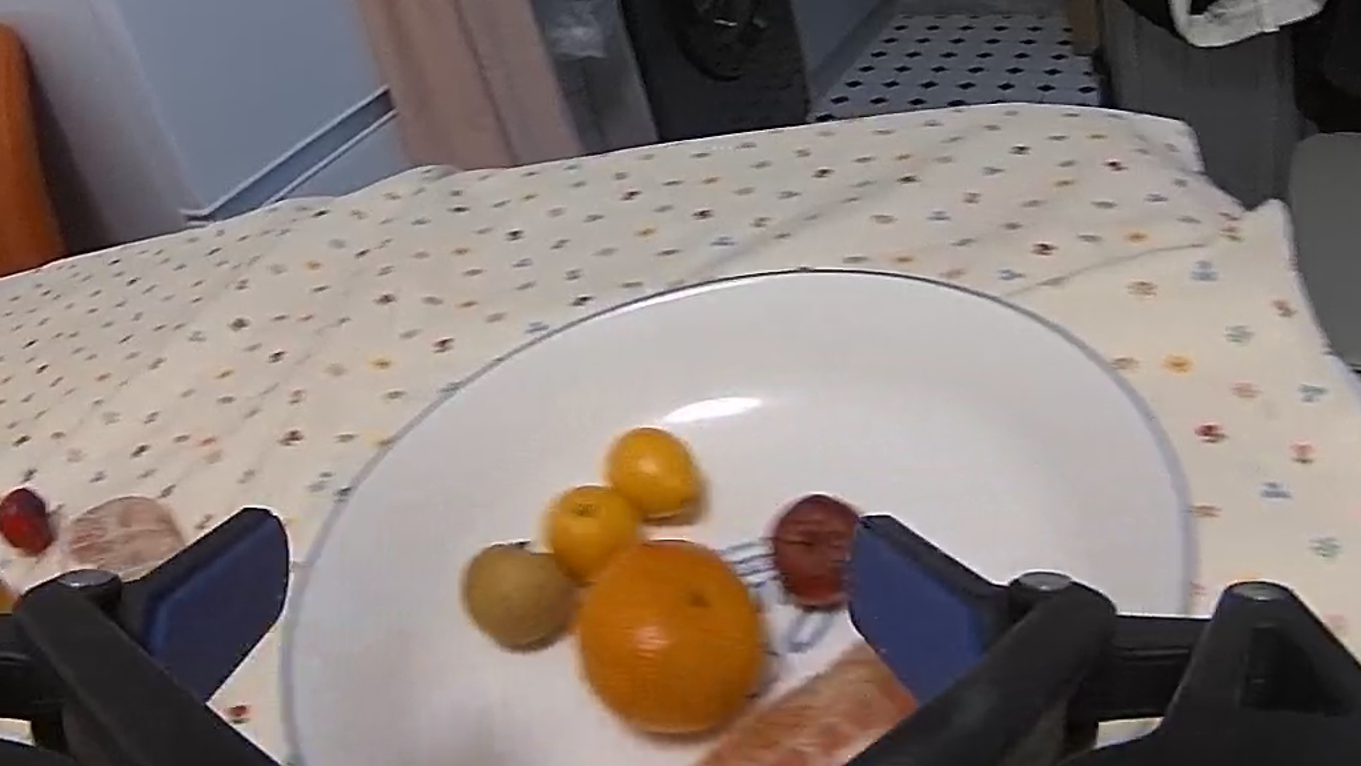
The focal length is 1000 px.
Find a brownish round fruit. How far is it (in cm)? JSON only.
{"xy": [517, 590], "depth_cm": 23.1}
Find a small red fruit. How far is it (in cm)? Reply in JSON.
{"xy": [811, 548], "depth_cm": 21.4}
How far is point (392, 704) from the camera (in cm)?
21.7
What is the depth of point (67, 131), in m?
1.126
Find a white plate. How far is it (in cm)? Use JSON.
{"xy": [998, 393], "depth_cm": 23.5}
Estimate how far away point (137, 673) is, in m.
0.071
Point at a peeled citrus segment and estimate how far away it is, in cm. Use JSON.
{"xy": [801, 736], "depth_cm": 17.2}
